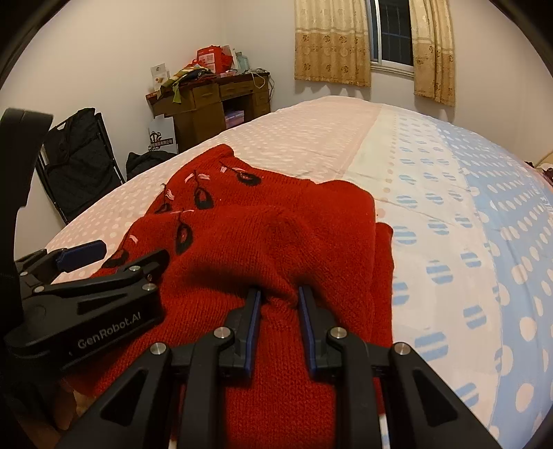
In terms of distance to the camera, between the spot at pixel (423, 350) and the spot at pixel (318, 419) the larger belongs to the spot at pixel (423, 350).
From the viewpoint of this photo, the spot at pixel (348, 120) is 0.518 m away.
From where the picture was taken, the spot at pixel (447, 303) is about 0.114 m away.
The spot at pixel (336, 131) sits 0.422 m from the camera.
